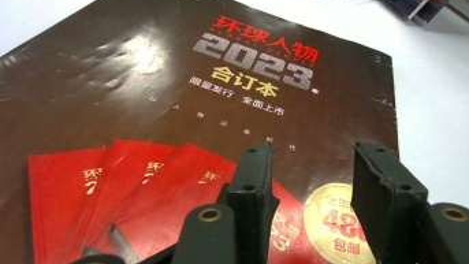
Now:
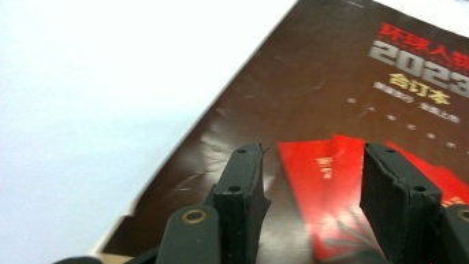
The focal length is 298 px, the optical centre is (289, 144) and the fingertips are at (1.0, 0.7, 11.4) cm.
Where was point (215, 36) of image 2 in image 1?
out of view
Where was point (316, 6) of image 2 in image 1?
out of view
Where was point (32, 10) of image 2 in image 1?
out of view
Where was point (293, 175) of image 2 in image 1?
[38, 195]
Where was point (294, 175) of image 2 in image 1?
[41, 194]
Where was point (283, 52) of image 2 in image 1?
[72, 48]
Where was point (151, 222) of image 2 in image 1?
out of view
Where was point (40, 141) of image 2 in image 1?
out of view
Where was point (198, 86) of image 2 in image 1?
out of view
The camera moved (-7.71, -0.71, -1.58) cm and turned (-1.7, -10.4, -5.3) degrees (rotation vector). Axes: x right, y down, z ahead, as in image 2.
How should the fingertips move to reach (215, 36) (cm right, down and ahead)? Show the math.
Same point in image 1: out of view, so can't triangulate
Depth ≈ 19.3 cm
Right of the camera ≈ -4.9 cm
Down from the camera ≈ -7.1 cm
Offset = (right, down, depth) - fingertips = (-4.9, -7.1, 19.3) - (1.0, 0.7, 11.4) = (-5.9, -7.8, 7.9) cm
If I closed now, would that point be between the fingertips? no
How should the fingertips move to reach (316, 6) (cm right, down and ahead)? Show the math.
Same point in image 1: out of view, so can't triangulate
Depth ≈ 23.0 cm
Right of the camera = (x - centre x) * depth / focal length = (316 - 289) * 23.0 / 298 = 2.1 cm
Down from the camera = (y - centre y) * depth / focal length = (6 - 144) * 23.0 / 298 = -10.7 cm
Offset = (right, down, depth) - fingertips = (2.1, -10.7, 23.0) - (1.0, 0.7, 11.4) = (1.1, -11.4, 11.6) cm
If I closed now, would that point be between the fingertips? no
